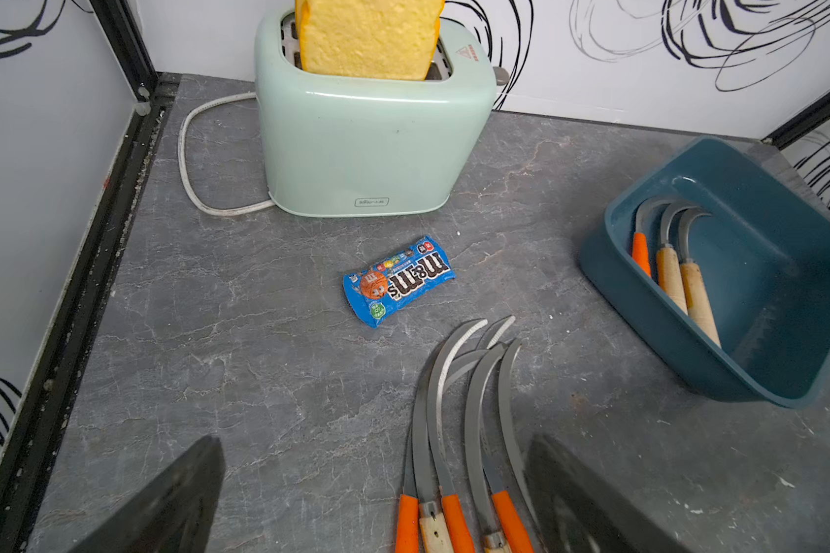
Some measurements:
If the toaster and the orange-handled sickle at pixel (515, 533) were swept leftward together in the camera's view, which of the toaster or the orange-handled sickle would be at the back, liable to be bumped from behind? Answer: the orange-handled sickle
To pan the camera from the orange-handled sickle toward the toaster, which way should it not turn, right or left? Answer: right
